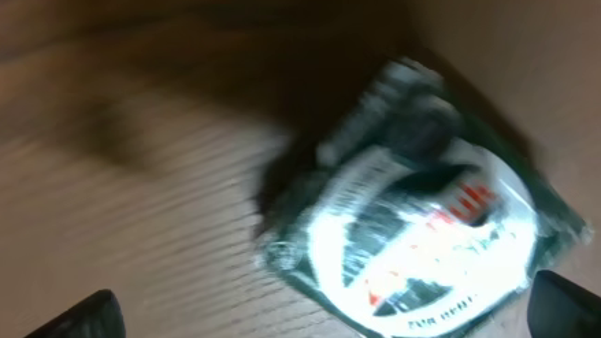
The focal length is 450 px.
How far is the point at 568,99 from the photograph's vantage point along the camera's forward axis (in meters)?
0.123

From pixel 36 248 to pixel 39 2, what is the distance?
0.244ft

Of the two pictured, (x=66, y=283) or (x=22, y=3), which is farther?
(x=66, y=283)

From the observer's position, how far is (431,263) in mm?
112

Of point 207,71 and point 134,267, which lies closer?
point 207,71

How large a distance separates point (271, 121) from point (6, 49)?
7.5cm

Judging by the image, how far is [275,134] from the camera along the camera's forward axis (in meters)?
0.128

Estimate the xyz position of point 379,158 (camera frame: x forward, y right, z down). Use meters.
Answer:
(0.107, 0.019, -0.003)

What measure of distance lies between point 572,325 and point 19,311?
160 mm

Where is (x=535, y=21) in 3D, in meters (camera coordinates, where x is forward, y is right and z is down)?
(0.116, 0.064, -0.040)

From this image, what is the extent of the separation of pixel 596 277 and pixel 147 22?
0.158 meters

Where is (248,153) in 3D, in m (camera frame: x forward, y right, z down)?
(0.130, -0.015, -0.004)

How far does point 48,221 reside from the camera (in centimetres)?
13.9

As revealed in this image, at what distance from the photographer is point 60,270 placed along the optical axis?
144 mm

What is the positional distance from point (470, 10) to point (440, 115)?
0.115 ft

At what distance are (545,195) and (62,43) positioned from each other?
0.133 m

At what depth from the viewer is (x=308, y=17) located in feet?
0.386

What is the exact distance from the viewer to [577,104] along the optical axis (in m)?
0.123

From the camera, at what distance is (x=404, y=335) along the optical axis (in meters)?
0.119

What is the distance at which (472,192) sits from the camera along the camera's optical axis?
105 mm

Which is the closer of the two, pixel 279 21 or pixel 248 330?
pixel 279 21
